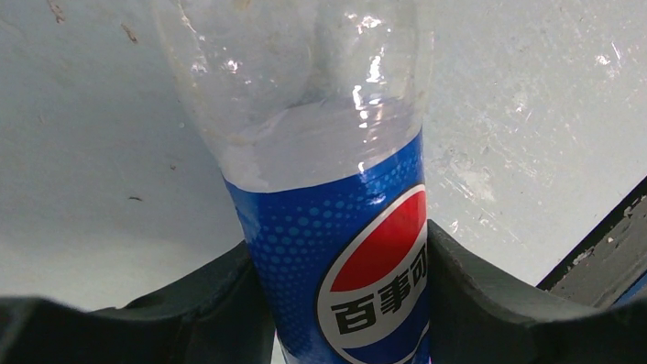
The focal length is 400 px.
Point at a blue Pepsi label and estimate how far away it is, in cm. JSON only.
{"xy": [335, 233], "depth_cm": 9.1}
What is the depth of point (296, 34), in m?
0.119
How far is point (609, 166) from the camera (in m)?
0.196
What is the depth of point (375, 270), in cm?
9.8
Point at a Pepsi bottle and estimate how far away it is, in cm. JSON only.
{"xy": [295, 38], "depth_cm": 11.9}
